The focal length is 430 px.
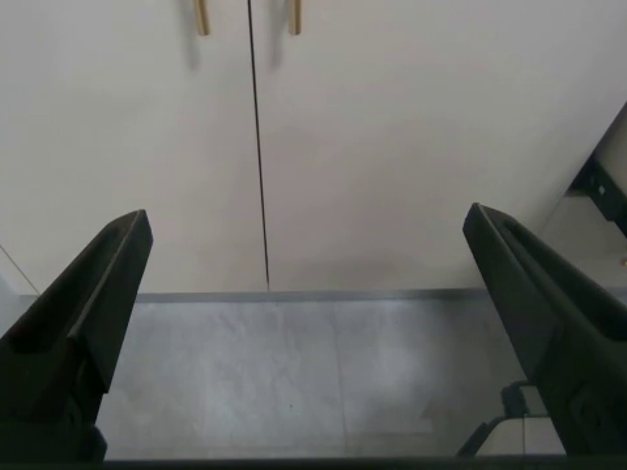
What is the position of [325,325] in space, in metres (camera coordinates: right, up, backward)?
(0.021, -0.165, -0.780)

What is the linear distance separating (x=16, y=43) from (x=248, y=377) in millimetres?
561

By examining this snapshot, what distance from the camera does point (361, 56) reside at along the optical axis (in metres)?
0.405

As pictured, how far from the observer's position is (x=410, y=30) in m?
0.391

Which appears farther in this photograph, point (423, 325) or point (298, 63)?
point (423, 325)

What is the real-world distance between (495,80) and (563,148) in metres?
0.140

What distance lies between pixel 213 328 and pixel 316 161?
41.1cm

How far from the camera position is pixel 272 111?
0.441m

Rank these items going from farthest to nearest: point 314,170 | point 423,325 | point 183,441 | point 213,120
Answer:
point 423,325 > point 183,441 > point 314,170 > point 213,120

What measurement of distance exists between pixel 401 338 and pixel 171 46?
603mm

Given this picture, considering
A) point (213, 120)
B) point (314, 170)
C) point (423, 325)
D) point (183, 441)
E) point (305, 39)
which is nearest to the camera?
point (305, 39)

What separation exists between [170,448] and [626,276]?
76.8 cm

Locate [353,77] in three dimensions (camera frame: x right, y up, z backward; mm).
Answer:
(38, 153, -420)

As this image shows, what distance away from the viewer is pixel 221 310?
78.7 cm

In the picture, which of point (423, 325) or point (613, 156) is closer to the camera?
point (613, 156)

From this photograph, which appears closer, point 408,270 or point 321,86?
point 321,86

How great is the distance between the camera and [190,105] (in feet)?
1.398

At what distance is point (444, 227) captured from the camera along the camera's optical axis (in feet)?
1.978

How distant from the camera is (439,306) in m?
0.824

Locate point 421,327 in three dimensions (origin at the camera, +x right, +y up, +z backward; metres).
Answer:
(0.193, -0.167, -0.790)

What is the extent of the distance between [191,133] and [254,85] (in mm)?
88

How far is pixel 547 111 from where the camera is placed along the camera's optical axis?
1.546 feet

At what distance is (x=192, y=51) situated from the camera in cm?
38.5
